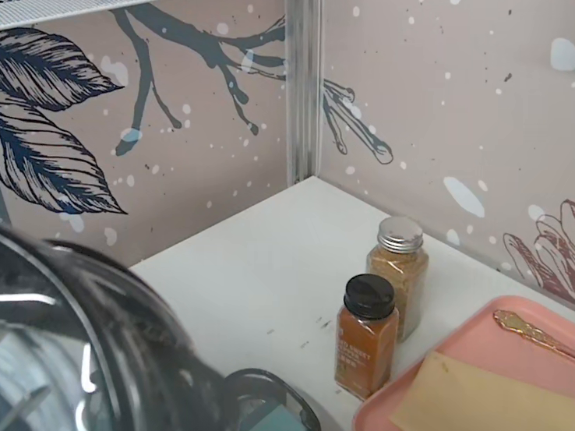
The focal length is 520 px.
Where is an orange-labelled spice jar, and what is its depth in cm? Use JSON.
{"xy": [365, 319], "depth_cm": 45.1}
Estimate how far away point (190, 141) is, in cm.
74.8
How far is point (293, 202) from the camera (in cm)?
79.2
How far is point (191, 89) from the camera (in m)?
0.72
